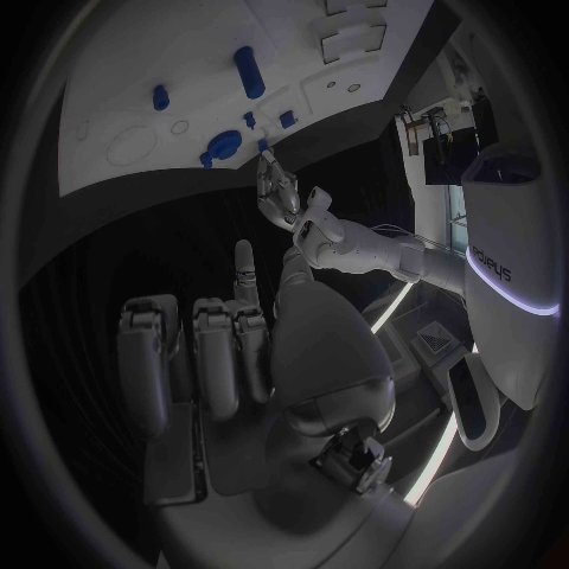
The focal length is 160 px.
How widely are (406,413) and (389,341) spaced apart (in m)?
0.918

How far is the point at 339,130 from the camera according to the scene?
14.67 inches

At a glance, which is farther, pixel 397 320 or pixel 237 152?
pixel 397 320

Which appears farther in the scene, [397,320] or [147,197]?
[397,320]

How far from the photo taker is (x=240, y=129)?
0.716 feet

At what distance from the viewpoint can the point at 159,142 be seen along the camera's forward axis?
0.462 feet

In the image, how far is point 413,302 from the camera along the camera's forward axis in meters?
2.105

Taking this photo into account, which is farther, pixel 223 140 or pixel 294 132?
pixel 294 132

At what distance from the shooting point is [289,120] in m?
0.207

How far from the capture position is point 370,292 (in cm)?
138.7

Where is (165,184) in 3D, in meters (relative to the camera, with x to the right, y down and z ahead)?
(-0.233, -0.161, 0.250)

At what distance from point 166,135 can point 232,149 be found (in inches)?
4.73

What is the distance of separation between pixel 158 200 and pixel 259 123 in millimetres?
264

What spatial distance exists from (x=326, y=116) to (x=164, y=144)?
31.4 cm

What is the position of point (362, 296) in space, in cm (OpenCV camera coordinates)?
(75.3, 10.0, 136.1)

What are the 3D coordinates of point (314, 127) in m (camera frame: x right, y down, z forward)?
(0.083, -0.305, 0.314)

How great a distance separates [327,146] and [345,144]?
99 mm

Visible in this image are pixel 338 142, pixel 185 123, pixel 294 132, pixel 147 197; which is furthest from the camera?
pixel 338 142

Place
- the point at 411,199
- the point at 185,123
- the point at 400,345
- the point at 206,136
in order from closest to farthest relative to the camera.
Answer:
the point at 185,123 → the point at 206,136 → the point at 411,199 → the point at 400,345

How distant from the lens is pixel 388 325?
2218mm

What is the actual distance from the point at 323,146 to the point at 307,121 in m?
0.261

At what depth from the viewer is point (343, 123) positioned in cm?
32.6

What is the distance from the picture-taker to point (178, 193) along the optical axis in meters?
0.332
